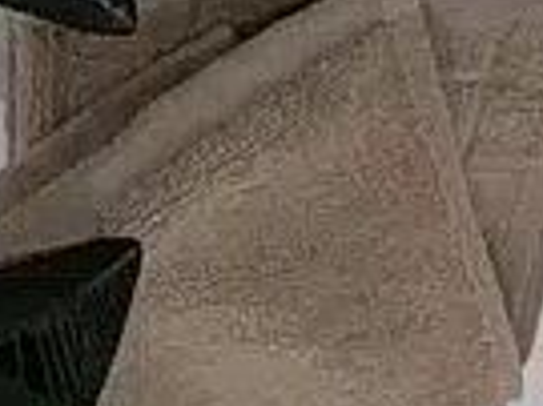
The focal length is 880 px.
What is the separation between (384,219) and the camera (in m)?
0.278

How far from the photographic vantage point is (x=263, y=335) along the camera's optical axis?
293 millimetres

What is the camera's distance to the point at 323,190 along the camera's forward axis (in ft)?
0.877

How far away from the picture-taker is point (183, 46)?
243mm

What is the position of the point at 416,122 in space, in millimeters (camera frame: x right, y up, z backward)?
(44, 24, -259)

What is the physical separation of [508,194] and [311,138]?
0.258 feet

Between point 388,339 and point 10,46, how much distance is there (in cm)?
15.0

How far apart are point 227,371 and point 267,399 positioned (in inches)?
0.79

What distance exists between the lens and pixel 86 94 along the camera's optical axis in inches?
9.72

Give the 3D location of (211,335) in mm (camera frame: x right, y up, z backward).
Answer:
(-17, -41, -289)

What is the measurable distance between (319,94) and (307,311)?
80 mm

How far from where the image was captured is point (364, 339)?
0.984 ft

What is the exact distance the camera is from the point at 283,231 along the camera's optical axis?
0.896ft

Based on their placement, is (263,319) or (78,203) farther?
(263,319)

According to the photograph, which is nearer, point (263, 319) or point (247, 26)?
point (247, 26)

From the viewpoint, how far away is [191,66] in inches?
9.54

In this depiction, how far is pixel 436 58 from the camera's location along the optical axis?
0.830 ft

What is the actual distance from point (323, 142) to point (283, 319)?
0.067m

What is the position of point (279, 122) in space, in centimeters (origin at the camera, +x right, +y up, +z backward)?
(0.3, 2.3, -24.7)

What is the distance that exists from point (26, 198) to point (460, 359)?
0.155 meters

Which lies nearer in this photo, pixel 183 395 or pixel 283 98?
pixel 283 98
